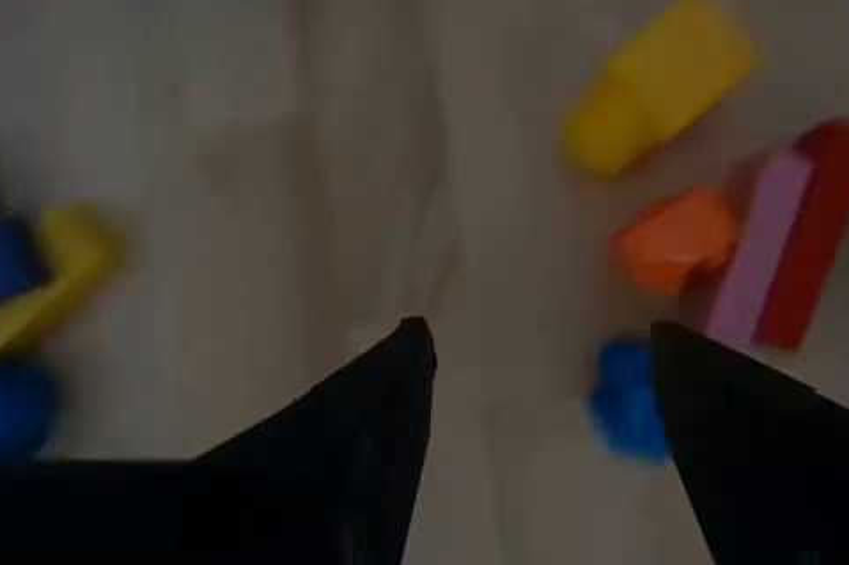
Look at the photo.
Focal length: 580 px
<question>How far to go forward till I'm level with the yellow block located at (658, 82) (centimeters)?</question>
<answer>8.9cm</answer>
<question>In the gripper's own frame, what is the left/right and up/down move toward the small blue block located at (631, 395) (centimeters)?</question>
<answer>right 3.1cm / down 4.6cm</answer>
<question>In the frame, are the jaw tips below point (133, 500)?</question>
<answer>nope</answer>
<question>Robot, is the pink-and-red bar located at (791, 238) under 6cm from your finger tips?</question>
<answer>nope</answer>
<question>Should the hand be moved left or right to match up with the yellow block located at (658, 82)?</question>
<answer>right</answer>
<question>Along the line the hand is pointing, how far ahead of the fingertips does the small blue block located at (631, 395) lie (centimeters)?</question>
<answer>5.4cm</answer>
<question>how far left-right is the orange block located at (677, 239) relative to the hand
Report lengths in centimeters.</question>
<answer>right 4.6cm</answer>
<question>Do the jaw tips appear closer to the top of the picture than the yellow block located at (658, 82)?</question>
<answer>nope</answer>
